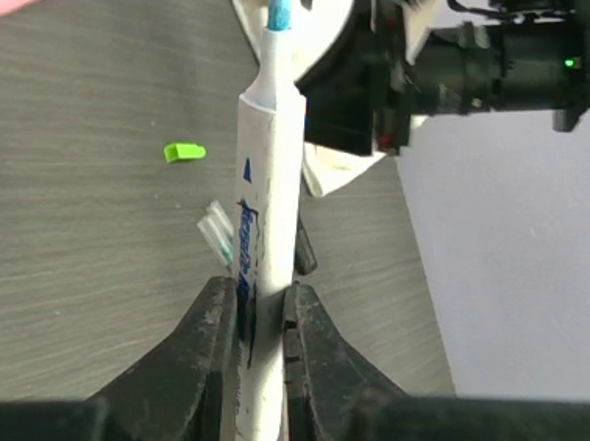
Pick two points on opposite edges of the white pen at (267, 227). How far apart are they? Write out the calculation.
True size ≈ 1.1 cm
Opposite edges: (240, 226), (296, 230)
Size in pixels = √((296 - 240)² + (230 - 226)²) = 56 px
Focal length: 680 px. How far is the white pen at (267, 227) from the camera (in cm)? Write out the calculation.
Distance from the camera = focal length · true size / size in pixels = 680 · 1.1 / 56 = 13.4 cm
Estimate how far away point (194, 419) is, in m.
0.075
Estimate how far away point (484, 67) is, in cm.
41.1
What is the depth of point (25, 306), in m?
0.372
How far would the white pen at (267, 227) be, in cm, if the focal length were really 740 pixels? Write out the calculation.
Distance from the camera = focal length · true size / size in pixels = 740 · 1.1 / 56 = 14.5 cm
